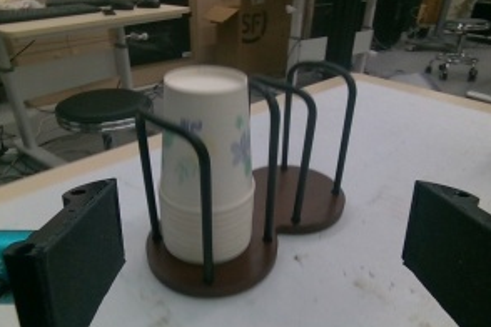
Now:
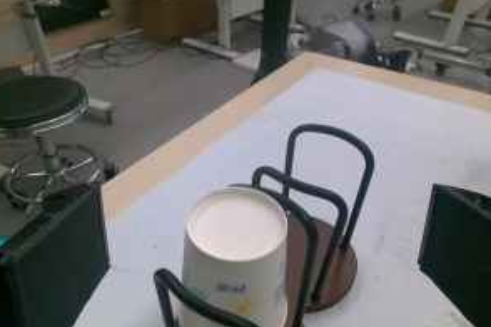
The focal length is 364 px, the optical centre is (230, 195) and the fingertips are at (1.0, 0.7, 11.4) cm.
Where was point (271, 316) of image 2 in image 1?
[228, 174]
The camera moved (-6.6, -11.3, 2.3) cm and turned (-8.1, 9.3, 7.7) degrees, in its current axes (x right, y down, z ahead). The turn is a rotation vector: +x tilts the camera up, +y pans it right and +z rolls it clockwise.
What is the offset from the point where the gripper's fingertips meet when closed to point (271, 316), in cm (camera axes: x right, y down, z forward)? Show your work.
In image 1: (228, 174)
Lens distortion: small
Corrected for the turn = (228, 174) rotated by (8.1, -9.3, -7.7) degrees = (161, 125)
Disparity in y = 125 − 316 = -191 px
Pixels from centre = 125 − 195 = -70 px
Depth = (focal length × move down − pixels from centre × move ahead) / disparity = (364 × (-11.3) − (-70) × 2.3) / (-191) = (-4113.2 − (-161)) / (-191) = -3952.2 / (-191) = 20.7 cm
Right of the camera = (x − centre x) × depth / focal length = (271 − 230) × 20.7 / 364 = 2.3 cm
Down from the camera = (y − centre y) × depth / focal length = (316 − 195) × 20.7 / 364 = 6.9 cm
Offset = (right, down, depth) − fingertips = (2.3, 6.9, 20.7) − (1.0, 0.7, 11.4) = (1.3, 6.2, 9.3) cm
Between the fingers? no
